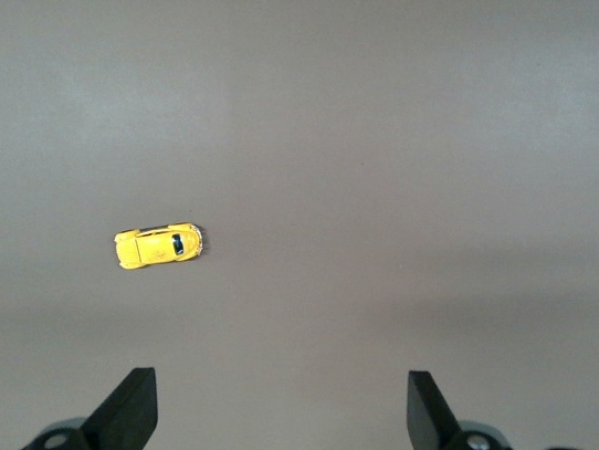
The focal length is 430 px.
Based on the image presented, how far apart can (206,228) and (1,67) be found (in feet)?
1.04

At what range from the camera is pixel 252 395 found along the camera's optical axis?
1.935 feet

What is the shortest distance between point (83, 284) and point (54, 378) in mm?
144

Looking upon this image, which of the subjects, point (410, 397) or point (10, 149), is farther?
point (10, 149)

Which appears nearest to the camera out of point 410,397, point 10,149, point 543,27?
point 410,397

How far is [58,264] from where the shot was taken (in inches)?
22.52

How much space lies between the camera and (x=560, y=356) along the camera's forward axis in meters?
0.56

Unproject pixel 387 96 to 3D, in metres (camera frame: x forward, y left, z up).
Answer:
(0.523, -0.109, 0.158)

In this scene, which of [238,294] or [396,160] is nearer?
[396,160]

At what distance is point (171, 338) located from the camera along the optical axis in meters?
0.58

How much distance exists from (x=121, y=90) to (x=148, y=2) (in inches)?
4.31

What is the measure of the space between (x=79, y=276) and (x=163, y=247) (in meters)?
0.14

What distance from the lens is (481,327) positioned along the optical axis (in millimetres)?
563

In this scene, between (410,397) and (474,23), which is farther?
(474,23)

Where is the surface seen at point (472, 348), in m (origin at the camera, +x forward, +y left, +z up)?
(0.568, -0.234, -0.167)

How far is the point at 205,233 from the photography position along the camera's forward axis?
558 millimetres

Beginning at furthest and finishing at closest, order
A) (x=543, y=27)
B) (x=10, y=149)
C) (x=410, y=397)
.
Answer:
(x=10, y=149) → (x=543, y=27) → (x=410, y=397)

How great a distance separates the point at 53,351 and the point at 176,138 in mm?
337

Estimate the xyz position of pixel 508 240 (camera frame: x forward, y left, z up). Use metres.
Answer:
(0.544, -0.272, -0.020)

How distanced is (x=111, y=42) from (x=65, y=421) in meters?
0.51

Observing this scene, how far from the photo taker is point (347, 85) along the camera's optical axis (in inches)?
20.60

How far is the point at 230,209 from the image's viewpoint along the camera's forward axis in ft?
1.81

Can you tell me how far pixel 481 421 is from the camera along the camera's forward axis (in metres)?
0.58
